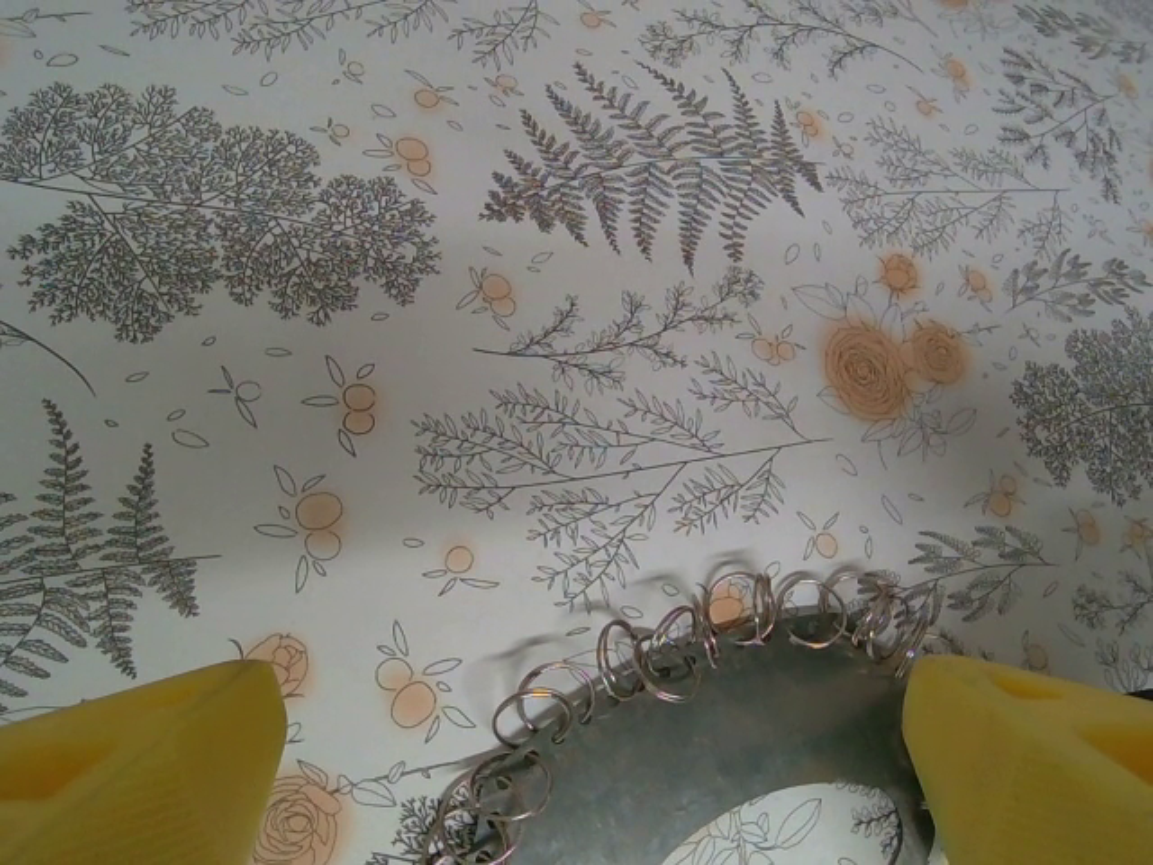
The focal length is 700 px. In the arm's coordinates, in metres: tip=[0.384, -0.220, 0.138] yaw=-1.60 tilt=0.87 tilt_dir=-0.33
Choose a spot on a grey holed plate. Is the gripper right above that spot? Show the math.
Grey holed plate: at (789, 716)
Spot straight below the gripper: (456, 697)
Offset right in the picture ≈ 0.109 m
Offset up in the picture ≈ -0.007 m
Picture right, in the arm's axes = (cos(yaw), sin(yaw)) = (cos(-1.60), sin(-1.60)) = (-0.029, -1.000)
Picture up, in the arm's axes = (-sin(yaw), cos(yaw)) = (1.000, -0.029)
Move = offset right × picture right + offset up × picture up = 0.109 × (-0.029, -1.000) + (-0.007) × (1.000, -0.029) = (-0.010, -0.109) m
Goal = tip + move = (0.384, -0.220) + (-0.010, -0.109) = (0.374, -0.329) m
Distance to move = √((-0.010)² + (-0.109)²) = 0.109 m
Lined up (within 0.02 m)? 0.109 ≥ 0.02, so no
